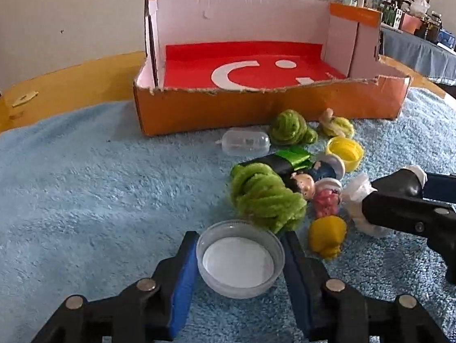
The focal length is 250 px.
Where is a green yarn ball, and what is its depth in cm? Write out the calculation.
Position in the image: (291, 129)
Edge pixels: (291, 109), (294, 144)
Span in the image = sqrt((294 - 291)^2 + (144 - 109)^2) = 35 px
Actual span: about 2.7 cm
Distance from the camera = focal length * actual span / span in the image = 250 * 2.7 / 35 = 19.3 cm
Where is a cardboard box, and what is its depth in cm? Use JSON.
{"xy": [184, 26], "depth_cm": 31.6}
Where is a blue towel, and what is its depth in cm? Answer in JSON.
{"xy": [82, 203], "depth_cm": 14.8}
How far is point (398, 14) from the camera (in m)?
1.011
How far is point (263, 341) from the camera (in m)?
0.098
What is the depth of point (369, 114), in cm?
23.9
